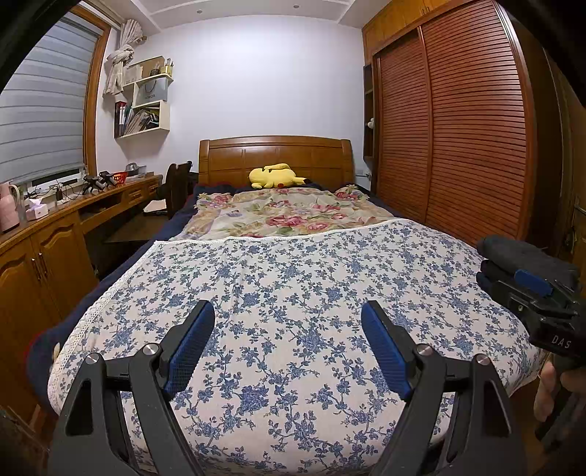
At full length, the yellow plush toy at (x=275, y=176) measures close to 1.3 ft.
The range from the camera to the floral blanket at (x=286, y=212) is 4.3 ft.
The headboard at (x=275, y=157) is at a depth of 6.2 ft.
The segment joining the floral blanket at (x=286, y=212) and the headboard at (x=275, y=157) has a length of 2.7 ft.
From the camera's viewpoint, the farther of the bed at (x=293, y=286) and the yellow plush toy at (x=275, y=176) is the yellow plush toy.
